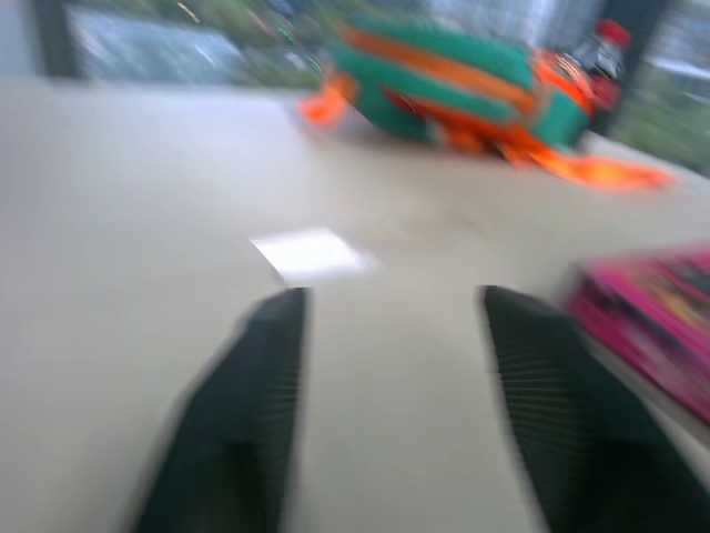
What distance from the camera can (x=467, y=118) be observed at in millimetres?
392

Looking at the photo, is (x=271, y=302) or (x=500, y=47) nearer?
(x=271, y=302)

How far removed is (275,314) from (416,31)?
365 mm

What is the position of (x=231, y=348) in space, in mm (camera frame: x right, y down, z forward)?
(-21, 13, 73)

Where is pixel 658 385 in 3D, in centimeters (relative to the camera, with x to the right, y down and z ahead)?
(14.3, 5.5, 20.2)

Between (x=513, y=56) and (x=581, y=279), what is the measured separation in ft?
0.781

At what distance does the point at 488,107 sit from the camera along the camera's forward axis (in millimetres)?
385

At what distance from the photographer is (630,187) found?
1.649 ft

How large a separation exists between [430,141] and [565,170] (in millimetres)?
159

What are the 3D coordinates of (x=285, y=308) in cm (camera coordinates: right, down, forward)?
(-1.4, 0.8, 8.6)

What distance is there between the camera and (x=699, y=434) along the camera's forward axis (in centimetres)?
18.1

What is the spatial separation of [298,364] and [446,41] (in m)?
0.361

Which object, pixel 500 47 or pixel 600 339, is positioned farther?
pixel 500 47

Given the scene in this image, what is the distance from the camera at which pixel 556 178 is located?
1.588 ft

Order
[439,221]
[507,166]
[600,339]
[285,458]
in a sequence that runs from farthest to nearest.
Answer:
[507,166]
[439,221]
[600,339]
[285,458]

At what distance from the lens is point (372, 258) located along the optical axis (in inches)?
10.15

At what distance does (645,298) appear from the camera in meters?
0.218

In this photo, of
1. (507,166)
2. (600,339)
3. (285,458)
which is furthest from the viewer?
(507,166)

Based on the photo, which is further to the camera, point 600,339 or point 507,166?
point 507,166

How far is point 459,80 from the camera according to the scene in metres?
0.373

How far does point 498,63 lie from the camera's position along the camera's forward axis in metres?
0.372

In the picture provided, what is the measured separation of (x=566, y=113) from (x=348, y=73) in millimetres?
215

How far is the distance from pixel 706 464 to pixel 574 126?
349 mm
